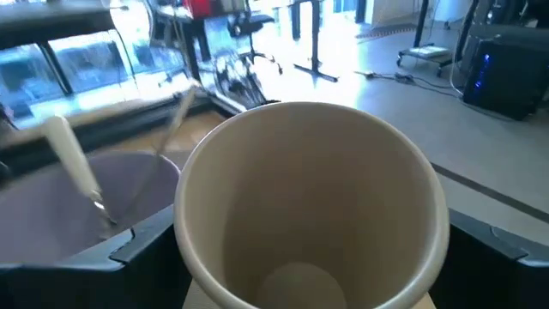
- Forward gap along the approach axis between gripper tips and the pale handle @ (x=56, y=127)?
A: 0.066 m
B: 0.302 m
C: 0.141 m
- C: 0.141 m
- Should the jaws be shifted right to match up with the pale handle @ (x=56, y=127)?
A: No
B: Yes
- A: No
